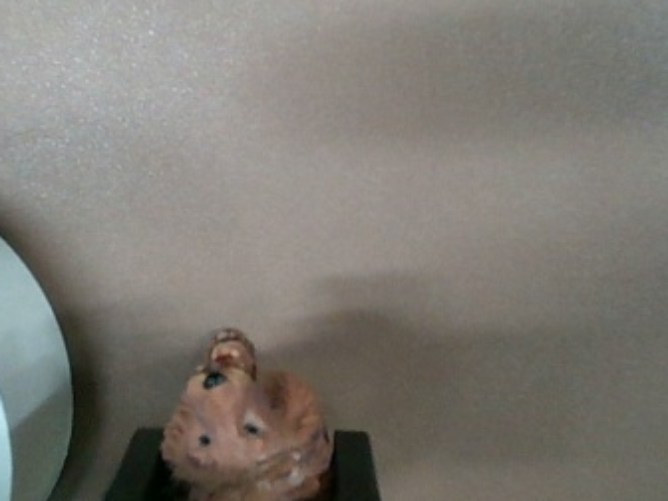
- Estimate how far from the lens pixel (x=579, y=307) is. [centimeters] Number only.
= 19.2
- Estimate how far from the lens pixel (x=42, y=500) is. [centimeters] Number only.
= 19.7
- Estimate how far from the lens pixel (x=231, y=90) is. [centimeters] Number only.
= 18.4
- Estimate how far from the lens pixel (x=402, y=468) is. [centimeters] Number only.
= 20.4
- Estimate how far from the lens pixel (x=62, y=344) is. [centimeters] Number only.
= 19.8
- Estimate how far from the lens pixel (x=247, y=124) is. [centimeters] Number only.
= 18.6
